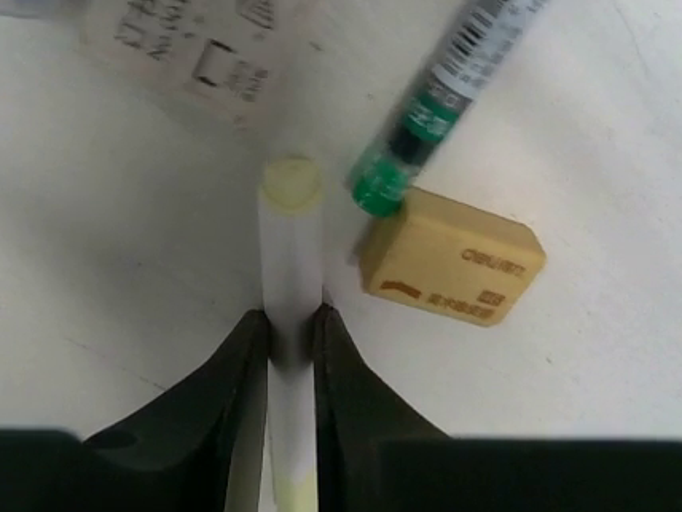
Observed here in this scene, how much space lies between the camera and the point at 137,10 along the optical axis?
89 millimetres

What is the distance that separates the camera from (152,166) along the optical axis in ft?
0.396

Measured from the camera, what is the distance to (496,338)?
158 mm

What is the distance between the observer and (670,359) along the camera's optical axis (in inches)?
6.62

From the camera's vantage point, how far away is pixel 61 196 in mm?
123

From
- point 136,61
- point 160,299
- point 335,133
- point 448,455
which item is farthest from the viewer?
point 160,299

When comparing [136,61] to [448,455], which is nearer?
[448,455]

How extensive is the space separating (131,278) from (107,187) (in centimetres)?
2.3

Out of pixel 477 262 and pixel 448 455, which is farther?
pixel 477 262

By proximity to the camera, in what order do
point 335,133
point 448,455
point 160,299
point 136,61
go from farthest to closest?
point 160,299 → point 335,133 → point 136,61 → point 448,455

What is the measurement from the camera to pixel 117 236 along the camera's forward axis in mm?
130

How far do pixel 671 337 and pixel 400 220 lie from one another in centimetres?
8.9

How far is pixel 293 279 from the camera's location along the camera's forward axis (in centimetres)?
13.3

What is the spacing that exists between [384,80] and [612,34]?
42mm

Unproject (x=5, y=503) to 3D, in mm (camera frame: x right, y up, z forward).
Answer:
(-17, -13, 31)

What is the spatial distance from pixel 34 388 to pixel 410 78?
119 mm

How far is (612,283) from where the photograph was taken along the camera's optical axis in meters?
0.150

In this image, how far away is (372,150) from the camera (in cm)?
12.3

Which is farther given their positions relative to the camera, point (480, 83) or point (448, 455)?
point (480, 83)

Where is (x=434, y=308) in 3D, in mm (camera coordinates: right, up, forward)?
(20, -11, 134)

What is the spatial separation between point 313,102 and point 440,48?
0.025 meters

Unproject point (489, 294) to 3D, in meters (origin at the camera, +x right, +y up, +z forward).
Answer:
(0.031, -0.008, 0.133)

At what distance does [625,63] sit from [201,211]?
0.284ft
